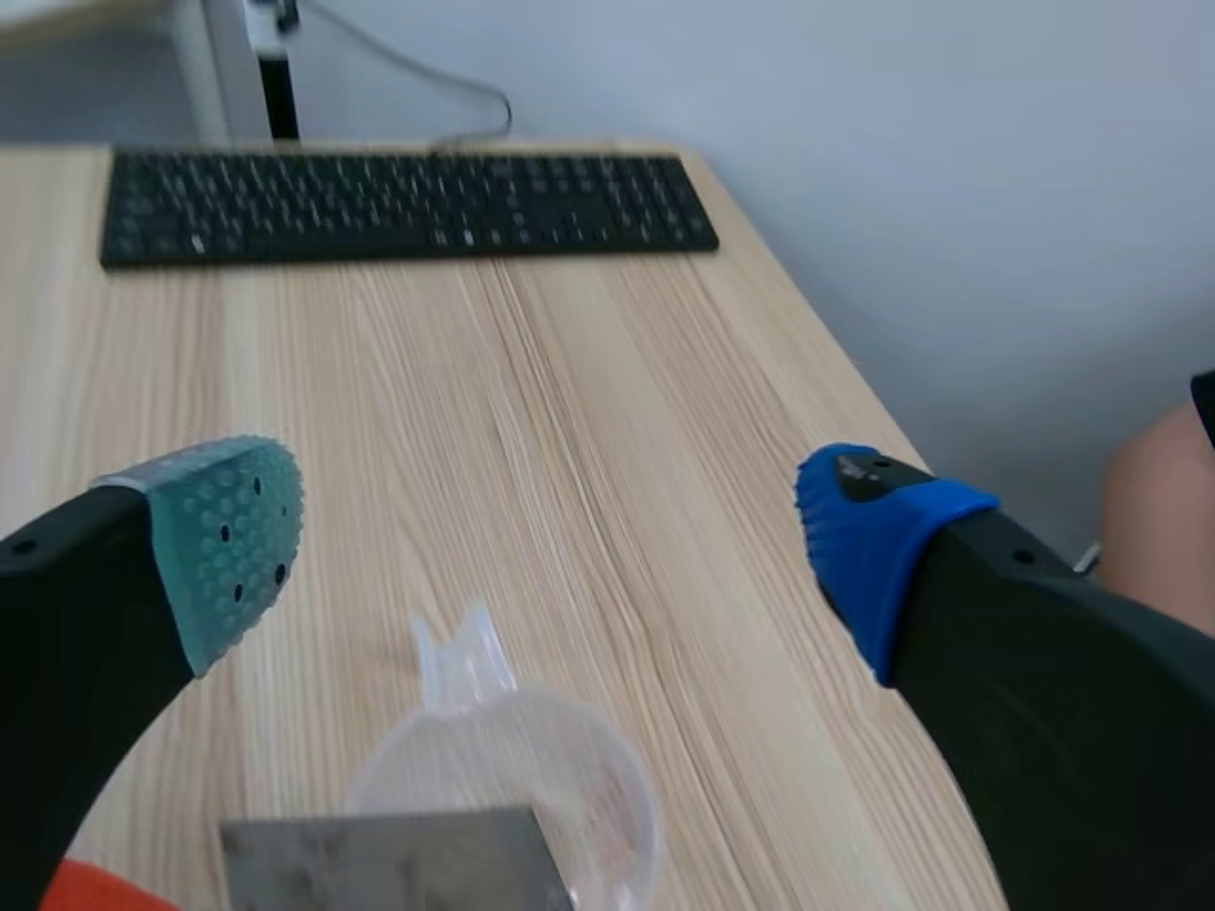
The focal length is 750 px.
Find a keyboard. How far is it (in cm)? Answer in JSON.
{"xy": [401, 200], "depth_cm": 51.9}
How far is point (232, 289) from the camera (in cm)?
45.6
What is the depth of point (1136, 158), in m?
0.54
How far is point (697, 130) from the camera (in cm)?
64.9
